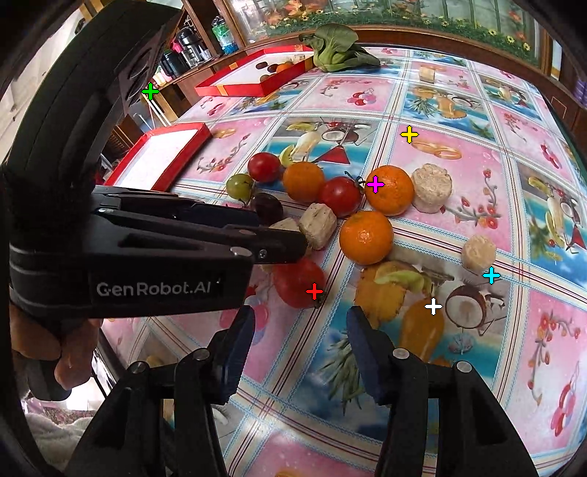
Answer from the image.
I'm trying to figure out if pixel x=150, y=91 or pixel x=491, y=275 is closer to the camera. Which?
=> pixel x=491, y=275
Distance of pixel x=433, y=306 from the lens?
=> 12.3 centimetres
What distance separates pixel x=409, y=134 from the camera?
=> 19.4 centimetres
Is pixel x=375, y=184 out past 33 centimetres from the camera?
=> nope
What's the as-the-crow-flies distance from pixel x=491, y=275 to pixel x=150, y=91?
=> 233.1 centimetres
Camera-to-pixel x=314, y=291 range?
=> 13.2 centimetres
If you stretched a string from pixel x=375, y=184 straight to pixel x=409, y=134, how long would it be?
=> 11.2 centimetres
